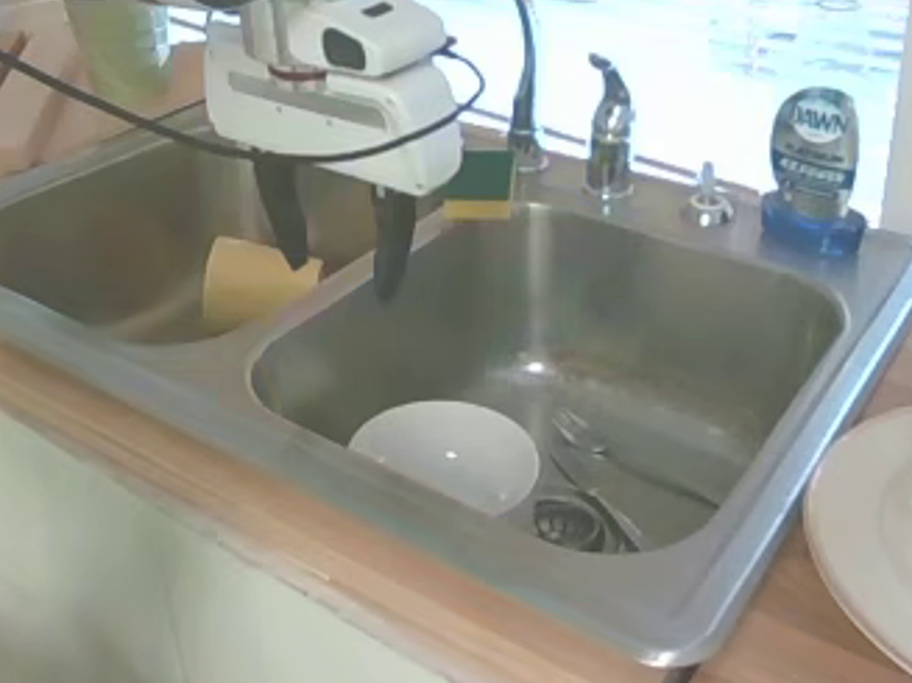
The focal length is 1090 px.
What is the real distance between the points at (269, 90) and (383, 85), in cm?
11.7
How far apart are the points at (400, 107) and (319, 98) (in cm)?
7.9
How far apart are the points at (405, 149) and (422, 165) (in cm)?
1.4
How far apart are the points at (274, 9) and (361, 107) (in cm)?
7.8
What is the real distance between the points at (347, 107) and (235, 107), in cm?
10.7
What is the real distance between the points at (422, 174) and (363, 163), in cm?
4.9
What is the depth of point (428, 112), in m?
0.648
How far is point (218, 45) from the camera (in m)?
0.729
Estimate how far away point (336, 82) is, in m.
0.654
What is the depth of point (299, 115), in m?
0.704
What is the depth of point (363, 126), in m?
0.671
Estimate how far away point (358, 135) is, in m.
0.676
